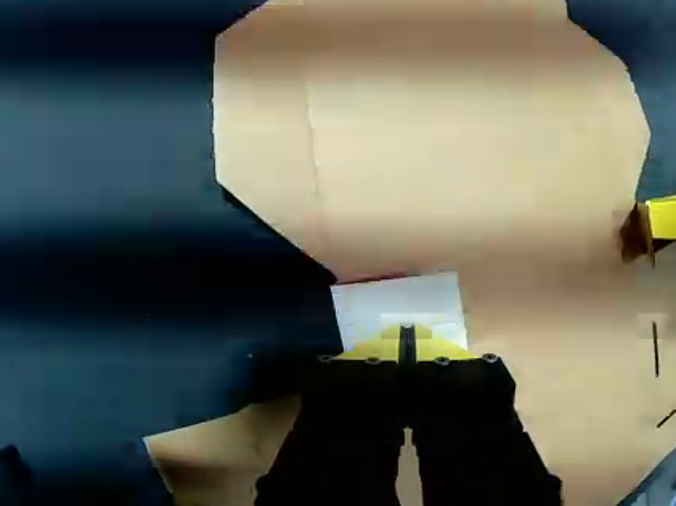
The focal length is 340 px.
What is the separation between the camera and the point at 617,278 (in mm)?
141

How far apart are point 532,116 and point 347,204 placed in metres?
0.10

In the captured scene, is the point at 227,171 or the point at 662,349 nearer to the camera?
the point at 227,171

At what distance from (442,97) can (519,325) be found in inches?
4.20

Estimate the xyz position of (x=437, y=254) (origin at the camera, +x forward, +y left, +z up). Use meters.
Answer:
(0.127, -0.038, -0.001)

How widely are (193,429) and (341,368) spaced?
0.08 metres

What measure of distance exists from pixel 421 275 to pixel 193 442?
0.378 feet

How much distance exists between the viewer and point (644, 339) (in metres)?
0.14

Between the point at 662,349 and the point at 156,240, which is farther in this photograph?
the point at 662,349

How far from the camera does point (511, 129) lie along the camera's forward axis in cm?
13.5

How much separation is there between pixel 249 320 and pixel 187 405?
0.04m

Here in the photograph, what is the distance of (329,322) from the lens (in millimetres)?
122

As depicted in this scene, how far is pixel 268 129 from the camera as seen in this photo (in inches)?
4.69

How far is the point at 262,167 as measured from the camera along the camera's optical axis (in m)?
0.12

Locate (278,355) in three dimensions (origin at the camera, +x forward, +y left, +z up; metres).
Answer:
(0.119, 0.023, -0.037)

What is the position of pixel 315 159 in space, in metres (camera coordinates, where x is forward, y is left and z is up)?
(0.122, 0.009, 0.034)

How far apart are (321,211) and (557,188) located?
4.47 inches

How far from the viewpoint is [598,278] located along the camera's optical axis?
13.9 centimetres

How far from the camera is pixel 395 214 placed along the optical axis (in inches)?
4.93

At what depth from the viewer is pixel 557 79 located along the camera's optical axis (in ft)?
0.47
